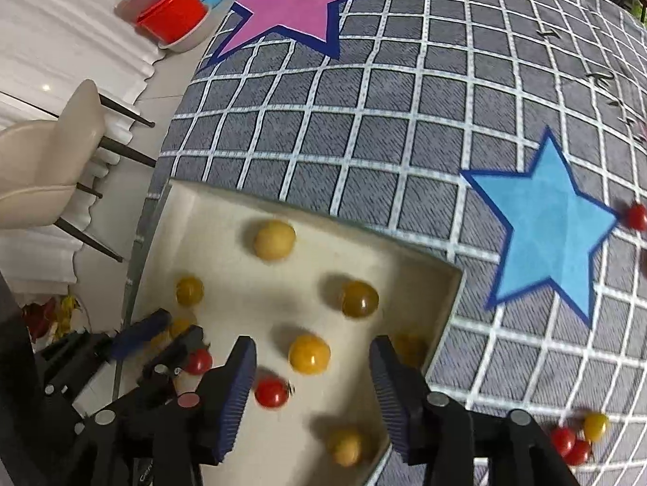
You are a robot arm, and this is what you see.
If the blue star started tipping sideways toward the yellow tomato at column 309, row 353, which side of the blue star, right or left as the camera sees it, would need a brace? Answer in JSON. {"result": "left"}
Which edge should a side-to-side scan start from, right or left, if the blue star is meant to come after the yellow tomato at column 309, row 353? Answer in JSON. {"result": "left"}
